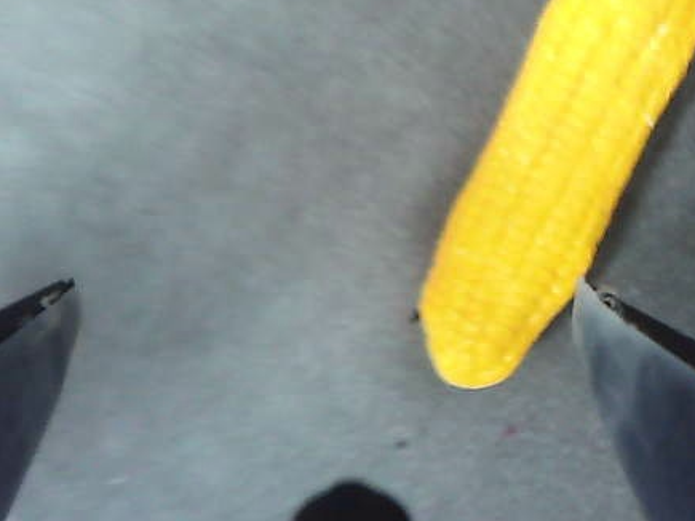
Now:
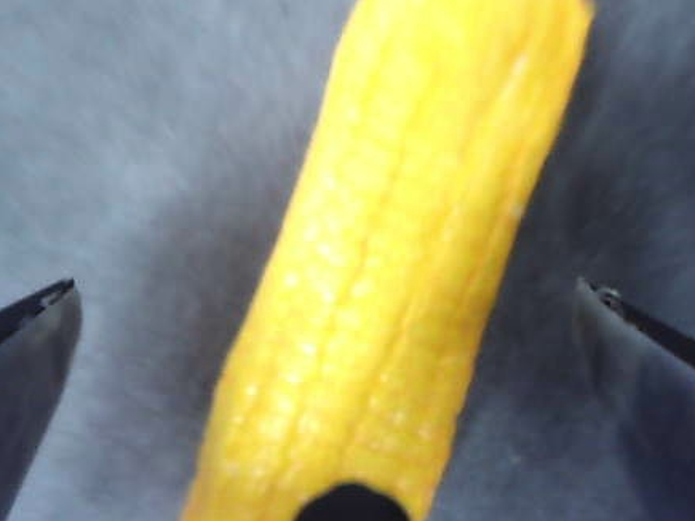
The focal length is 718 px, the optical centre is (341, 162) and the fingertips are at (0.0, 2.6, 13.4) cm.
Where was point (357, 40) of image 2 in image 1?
[556, 12]
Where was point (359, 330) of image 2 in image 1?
[542, 182]
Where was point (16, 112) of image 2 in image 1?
[324, 50]
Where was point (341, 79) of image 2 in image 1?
[543, 36]
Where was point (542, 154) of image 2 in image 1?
[672, 87]
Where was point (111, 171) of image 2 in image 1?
[380, 90]
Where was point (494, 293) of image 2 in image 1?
[630, 170]
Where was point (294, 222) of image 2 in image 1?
[507, 119]
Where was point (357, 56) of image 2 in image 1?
[555, 22]
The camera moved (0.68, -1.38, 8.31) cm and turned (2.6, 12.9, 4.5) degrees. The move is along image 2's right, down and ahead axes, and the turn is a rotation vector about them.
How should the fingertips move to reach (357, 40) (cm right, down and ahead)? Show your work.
Match in image 1: (556, 12)
Lens distortion: small, but the parallax is too slight for a reliable depth
Estimated depth ≈ 11.5 cm
Right of the camera = (x - centre x) × depth / focal length = (357 - 341) × 11.5 / 718 = 0.3 cm
Down from the camera = (y - centre y) × depth / focal length = (40 - 162) × 11.5 / 718 = -2.0 cm
Offset = (right, down, depth) - fingertips = (0.3, -2.0, 11.5) - (0.0, 2.6, 13.4) = (0.3, -4.6, -1.9) cm
If I closed now, would that point be between the fingertips? no
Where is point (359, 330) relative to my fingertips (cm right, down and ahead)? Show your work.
Match in image 1: (542, 182)
Lens distortion: small
With the camera's turn undone = (542, 182) rotated by (-2.6, -12.9, -4.5) degrees = (378, 204)
Parallax in y = 204 - 330 = -126 px
Pixels from centre = 204 - 162 = 42 px
Depth = (focal length × move down - pixels from centre × move ahead) / parallax = (718 × (-1.38) - 42 × 8.31) / (-126) = (-990.84 - 349.02) / (-126) = -1339.86 / (-126) = 10.6 cm
Right of the camera = (x - centre x) × depth / focal length = (359 - 341) × 10.6 / 718 = 0.3 cm
Down from the camera = (y - centre y) × depth / focal length = (330 - 162) × 10.6 / 718 = 2.5 cm
Offset = (right, down, depth) - fingertips = (0.3, 2.5, 10.6) - (0.0, 2.6, 13.4) = (0.3, -0.1, -2.8) cm
If I closed now, would that point be between the fingertips? maybe
